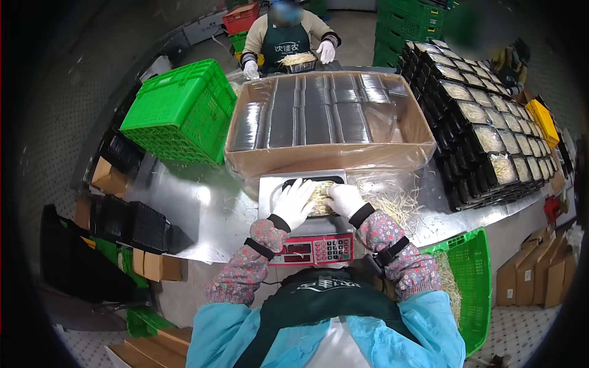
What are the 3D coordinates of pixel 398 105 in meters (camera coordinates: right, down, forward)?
(0.453, -0.362, 0.753)

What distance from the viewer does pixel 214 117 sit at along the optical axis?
2.290ft

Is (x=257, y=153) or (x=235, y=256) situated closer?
(x=235, y=256)

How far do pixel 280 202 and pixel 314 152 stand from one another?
20.0 centimetres

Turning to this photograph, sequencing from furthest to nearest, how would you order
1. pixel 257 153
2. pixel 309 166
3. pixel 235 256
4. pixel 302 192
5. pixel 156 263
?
pixel 156 263, pixel 309 166, pixel 257 153, pixel 302 192, pixel 235 256

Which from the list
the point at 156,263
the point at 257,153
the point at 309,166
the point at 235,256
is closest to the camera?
the point at 235,256

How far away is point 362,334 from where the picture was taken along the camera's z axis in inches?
7.31

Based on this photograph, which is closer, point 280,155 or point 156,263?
point 280,155

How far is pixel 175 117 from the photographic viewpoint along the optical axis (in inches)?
19.50

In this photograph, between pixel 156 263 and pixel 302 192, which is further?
pixel 156 263

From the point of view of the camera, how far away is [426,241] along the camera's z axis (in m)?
0.576

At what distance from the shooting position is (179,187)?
2.543ft

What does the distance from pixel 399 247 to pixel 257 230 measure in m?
0.324

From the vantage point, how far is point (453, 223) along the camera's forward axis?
1.941ft

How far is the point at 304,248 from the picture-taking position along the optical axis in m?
0.570

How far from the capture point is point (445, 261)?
70.1 cm

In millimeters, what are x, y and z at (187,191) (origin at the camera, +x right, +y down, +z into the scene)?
(-528, 43, 760)

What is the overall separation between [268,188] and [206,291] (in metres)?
0.382

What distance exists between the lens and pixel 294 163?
2.181 feet

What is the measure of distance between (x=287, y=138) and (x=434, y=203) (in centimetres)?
63.6

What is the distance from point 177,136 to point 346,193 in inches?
24.54

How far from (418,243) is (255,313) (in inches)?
23.81

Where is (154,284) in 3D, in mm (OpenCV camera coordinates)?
(-1401, 982, 1182)
